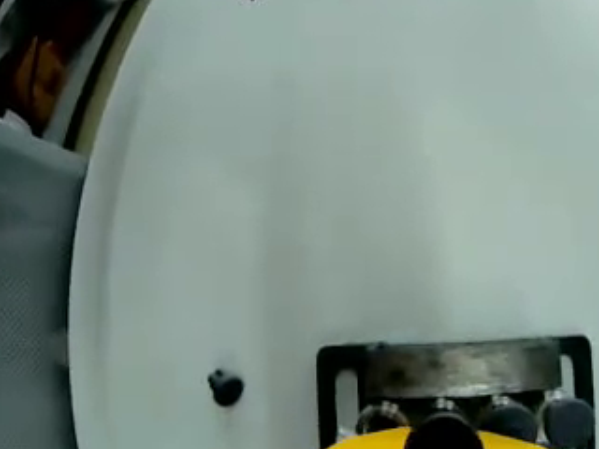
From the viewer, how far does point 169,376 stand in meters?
0.220

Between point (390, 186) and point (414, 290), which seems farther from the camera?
point (390, 186)

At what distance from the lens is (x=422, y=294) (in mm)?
190

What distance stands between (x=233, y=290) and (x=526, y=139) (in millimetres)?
190

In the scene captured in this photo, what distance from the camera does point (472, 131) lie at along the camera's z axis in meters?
0.211

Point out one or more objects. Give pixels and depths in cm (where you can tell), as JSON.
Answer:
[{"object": "vise", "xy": [455, 369], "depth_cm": 13.5}, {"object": "dark stopper", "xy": [446, 446]}]

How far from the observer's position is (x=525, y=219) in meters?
0.186

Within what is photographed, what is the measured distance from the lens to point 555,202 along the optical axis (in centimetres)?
18.3

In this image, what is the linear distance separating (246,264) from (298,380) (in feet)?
0.229

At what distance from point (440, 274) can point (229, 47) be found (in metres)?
0.234

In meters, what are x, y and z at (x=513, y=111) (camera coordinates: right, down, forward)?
(0.124, -0.071, 0.207)

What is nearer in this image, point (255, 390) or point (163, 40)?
point (255, 390)

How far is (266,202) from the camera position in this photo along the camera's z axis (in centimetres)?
23.4

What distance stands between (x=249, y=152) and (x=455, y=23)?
6.59 inches

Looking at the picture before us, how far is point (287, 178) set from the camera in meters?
0.235

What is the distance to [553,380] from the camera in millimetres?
121

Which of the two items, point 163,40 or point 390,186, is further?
point 163,40

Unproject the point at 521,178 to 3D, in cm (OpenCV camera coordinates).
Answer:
(12.0, -2.7, 19.3)
